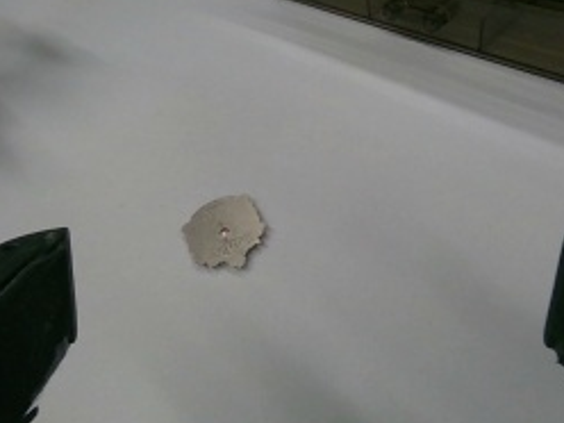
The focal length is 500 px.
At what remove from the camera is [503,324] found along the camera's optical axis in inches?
6.64

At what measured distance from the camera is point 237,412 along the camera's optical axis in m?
0.168

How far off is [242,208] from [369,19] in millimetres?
148

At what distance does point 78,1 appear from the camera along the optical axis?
0.407 meters

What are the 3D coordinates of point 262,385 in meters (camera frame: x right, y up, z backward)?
(-0.007, -0.061, -0.172)

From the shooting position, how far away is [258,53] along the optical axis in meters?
0.300

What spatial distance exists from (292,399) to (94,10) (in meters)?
0.352

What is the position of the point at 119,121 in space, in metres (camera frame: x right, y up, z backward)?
(-0.097, 0.053, -0.287)

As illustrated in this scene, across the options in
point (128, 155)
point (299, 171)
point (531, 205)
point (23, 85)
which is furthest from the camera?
point (23, 85)

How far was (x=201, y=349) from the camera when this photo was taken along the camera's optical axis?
186mm

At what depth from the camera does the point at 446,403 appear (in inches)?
6.17

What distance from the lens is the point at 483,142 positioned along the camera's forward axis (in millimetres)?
219

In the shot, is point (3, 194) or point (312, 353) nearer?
point (312, 353)

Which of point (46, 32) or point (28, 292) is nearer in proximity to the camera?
point (28, 292)

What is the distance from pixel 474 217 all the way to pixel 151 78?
213 millimetres

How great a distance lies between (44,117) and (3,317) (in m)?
0.283

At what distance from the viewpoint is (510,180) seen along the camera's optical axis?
204mm

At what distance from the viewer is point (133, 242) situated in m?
0.226

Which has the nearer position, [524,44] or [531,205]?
[531,205]

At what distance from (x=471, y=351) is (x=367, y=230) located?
0.061 meters

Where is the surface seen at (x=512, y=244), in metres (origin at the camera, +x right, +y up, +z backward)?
(0.085, -0.012, -0.186)

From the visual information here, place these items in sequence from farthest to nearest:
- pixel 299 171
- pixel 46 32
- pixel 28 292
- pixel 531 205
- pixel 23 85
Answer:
pixel 46 32 > pixel 23 85 > pixel 299 171 > pixel 531 205 > pixel 28 292

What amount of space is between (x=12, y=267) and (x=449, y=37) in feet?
0.823
